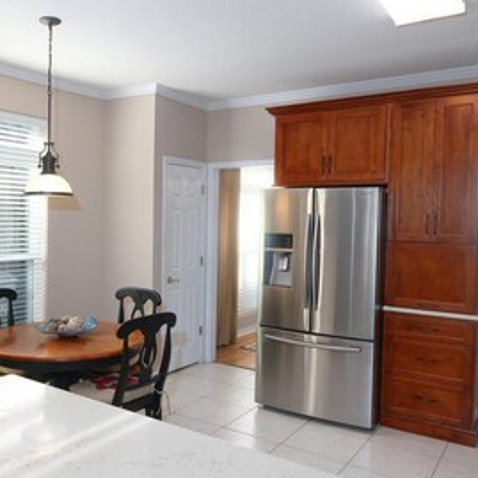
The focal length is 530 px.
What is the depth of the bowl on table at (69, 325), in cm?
331.2
